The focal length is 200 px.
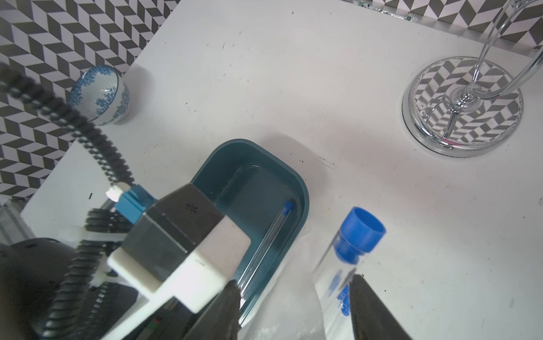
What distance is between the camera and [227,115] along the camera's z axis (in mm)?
396

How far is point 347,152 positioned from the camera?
31.8cm

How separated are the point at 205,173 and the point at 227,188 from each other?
59 mm

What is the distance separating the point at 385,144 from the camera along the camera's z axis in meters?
0.31

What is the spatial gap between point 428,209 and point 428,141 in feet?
0.30

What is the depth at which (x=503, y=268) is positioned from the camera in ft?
0.75

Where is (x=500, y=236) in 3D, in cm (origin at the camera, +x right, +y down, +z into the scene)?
(29.2, 7.9, 23.8)

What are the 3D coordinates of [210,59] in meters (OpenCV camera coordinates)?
(-0.132, -0.227, 0.452)

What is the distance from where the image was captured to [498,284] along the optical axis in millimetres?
225

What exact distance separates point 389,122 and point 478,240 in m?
0.19

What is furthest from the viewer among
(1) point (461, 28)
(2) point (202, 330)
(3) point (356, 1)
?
(3) point (356, 1)

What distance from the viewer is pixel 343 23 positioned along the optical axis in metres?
0.40

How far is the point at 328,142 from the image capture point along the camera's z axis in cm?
33.0

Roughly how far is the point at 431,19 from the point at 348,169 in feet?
0.96

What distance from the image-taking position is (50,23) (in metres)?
0.39

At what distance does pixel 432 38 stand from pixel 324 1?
222 millimetres

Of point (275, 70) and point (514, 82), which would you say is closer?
point (514, 82)

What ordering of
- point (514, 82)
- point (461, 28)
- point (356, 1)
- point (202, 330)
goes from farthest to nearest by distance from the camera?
point (356, 1) > point (461, 28) > point (514, 82) > point (202, 330)

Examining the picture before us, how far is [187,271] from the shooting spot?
89mm

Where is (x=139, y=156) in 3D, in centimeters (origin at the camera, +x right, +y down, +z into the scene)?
(-26.5, -2.4, 41.6)

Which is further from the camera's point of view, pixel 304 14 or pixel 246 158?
pixel 304 14

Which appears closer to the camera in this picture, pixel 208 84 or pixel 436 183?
pixel 436 183

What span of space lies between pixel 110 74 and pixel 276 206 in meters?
0.45
